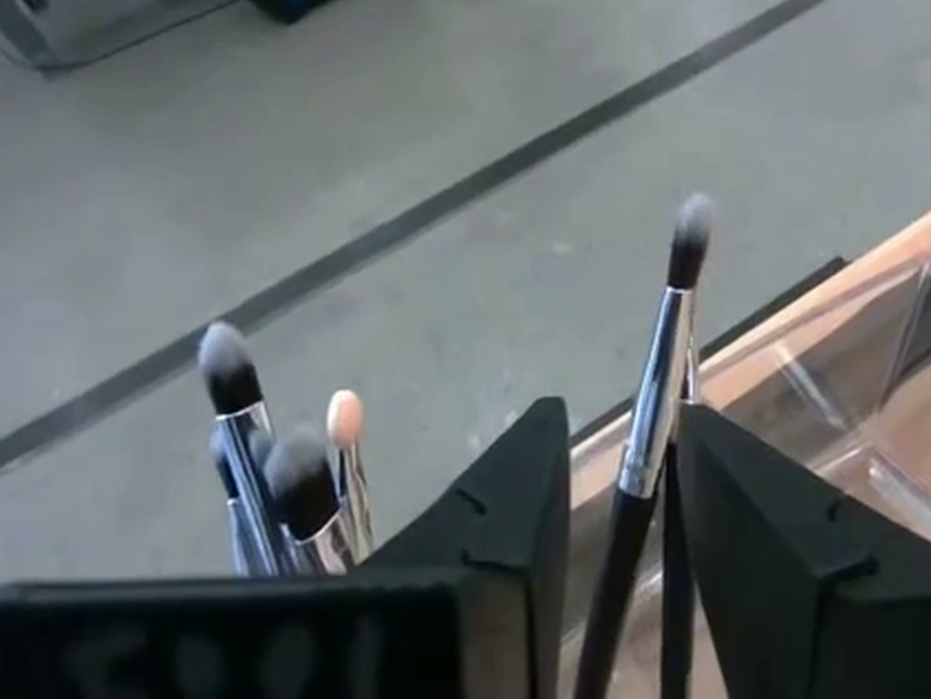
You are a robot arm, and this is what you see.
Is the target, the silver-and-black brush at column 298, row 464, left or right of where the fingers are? left
